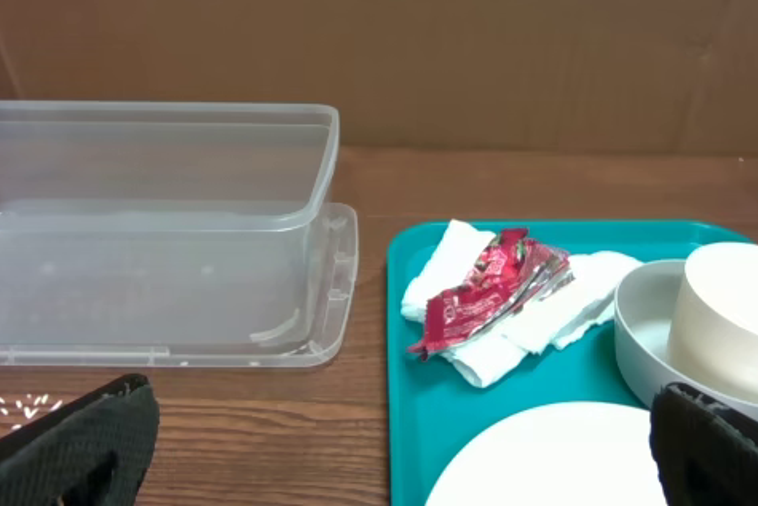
How far away along the pointing direction is the grey bowl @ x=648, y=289 from the gripper fingertips? Use cm. Return JSON. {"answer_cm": 21}
Determine if the grey bowl is positioned left of the end effector. Return JSON. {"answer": false}
Say how far the tool tip is from the white cup @ x=730, y=348. Use cm. Return JSON. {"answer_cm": 21}
